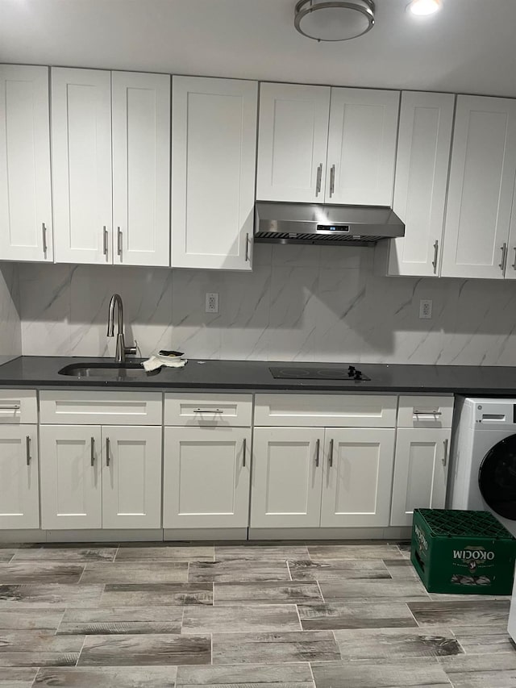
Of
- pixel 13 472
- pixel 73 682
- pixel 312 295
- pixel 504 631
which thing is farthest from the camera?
pixel 312 295

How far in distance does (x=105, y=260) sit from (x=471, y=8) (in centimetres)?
200

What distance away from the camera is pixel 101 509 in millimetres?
2580

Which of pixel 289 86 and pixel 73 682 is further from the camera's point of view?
pixel 289 86

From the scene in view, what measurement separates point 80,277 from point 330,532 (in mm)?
2071

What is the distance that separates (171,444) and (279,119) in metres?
1.81

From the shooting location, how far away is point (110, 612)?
2123mm

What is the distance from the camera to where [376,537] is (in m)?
2.79

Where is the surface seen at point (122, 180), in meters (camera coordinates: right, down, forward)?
(-0.72, -0.87, 2.66)

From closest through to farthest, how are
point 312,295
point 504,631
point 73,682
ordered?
1. point 73,682
2. point 504,631
3. point 312,295

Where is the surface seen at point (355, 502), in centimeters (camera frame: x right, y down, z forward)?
(53, 85, 270)

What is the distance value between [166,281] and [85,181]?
72 centimetres

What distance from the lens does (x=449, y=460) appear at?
274cm

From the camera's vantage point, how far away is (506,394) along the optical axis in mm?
2637

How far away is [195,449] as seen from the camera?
2590 mm

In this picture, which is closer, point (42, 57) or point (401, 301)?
point (42, 57)

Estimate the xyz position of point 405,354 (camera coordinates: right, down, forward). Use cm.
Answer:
(96, 7, 324)

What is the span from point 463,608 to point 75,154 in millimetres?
2906

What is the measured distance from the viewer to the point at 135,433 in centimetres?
255

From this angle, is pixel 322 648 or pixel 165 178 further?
pixel 165 178

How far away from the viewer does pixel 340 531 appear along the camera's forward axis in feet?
9.03

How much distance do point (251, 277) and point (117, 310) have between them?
2.71 ft

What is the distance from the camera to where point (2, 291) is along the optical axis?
2764 millimetres
